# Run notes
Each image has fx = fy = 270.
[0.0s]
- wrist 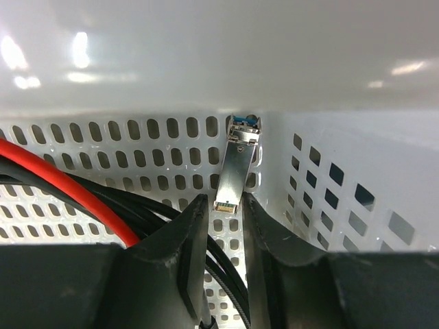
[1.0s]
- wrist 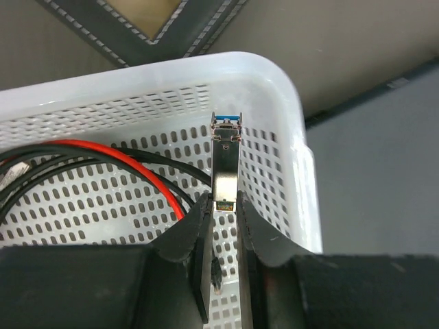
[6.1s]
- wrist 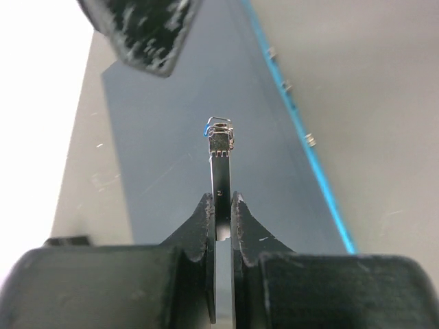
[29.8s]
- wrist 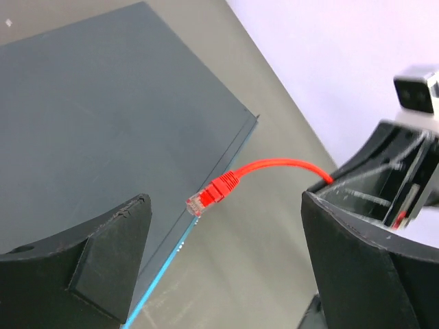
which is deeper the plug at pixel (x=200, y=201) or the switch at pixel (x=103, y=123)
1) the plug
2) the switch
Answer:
2)
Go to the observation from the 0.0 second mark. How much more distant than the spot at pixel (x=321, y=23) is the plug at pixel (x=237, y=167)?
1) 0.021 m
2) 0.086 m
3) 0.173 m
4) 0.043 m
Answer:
1)
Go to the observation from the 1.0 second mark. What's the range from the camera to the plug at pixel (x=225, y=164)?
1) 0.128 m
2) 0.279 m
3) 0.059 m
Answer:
1)
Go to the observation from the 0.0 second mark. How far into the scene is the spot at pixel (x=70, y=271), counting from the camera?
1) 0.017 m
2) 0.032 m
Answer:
2)
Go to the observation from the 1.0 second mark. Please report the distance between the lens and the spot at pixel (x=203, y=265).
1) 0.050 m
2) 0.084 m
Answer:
2)
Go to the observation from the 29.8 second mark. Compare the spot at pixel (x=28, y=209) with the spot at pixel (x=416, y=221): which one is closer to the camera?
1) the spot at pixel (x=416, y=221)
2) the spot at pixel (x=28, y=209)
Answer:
2)
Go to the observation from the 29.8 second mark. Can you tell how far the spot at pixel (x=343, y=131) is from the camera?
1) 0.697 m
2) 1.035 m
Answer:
1)
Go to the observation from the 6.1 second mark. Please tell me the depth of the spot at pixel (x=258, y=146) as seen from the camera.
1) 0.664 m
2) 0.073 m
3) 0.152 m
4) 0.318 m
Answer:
4)
